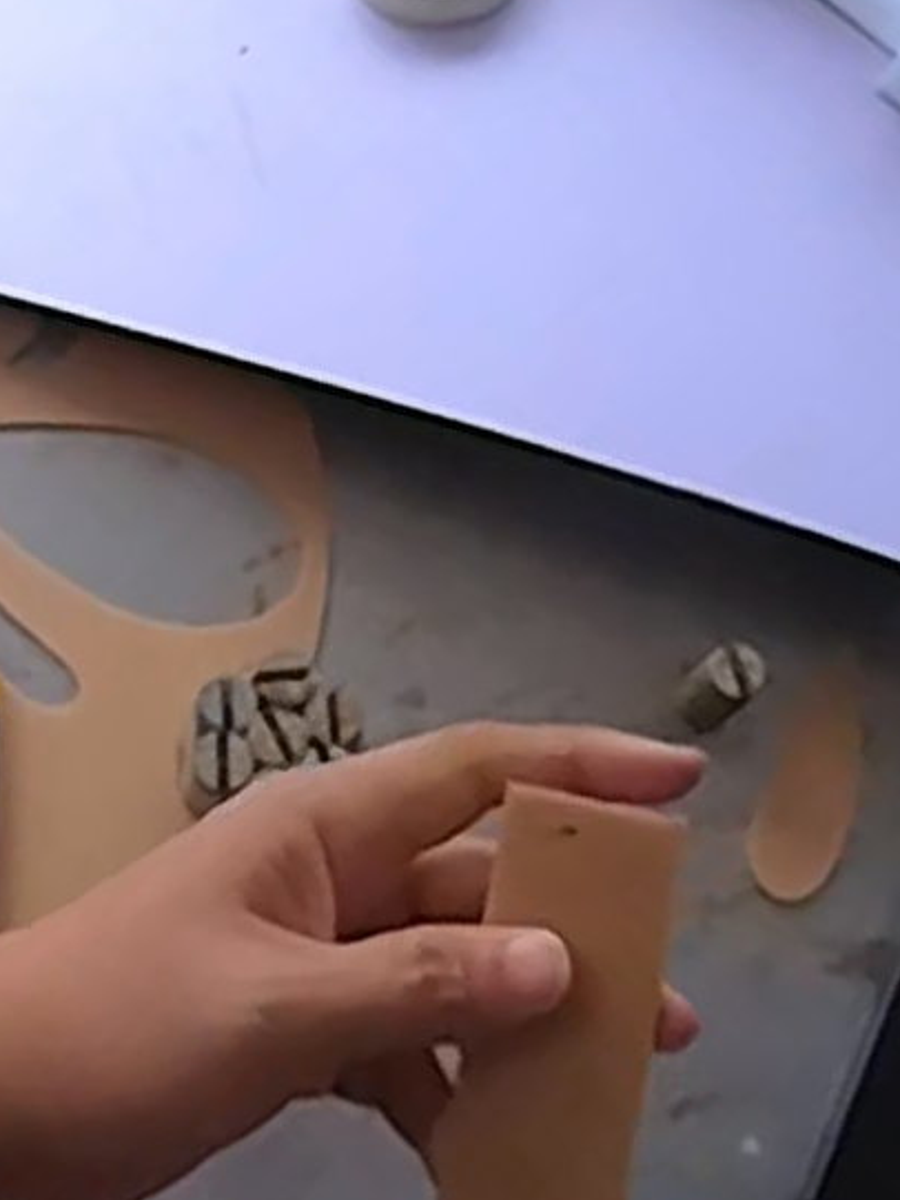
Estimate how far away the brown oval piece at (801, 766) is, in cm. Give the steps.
Opposite edges: (852, 660), (777, 905)
Physical size: about 11.4 cm
Apparent size = sqrt((852 - 777)^2 + (905 - 660)^2) = 256 px
Focal length: about 1750 px
Distance = focal length * physical size / apparent size = 1750 * 11.4 / 256 = 77.9 cm
